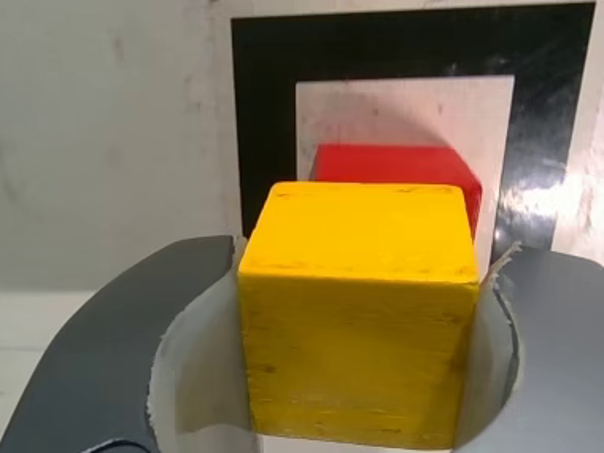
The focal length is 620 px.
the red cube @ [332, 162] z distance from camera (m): 0.172
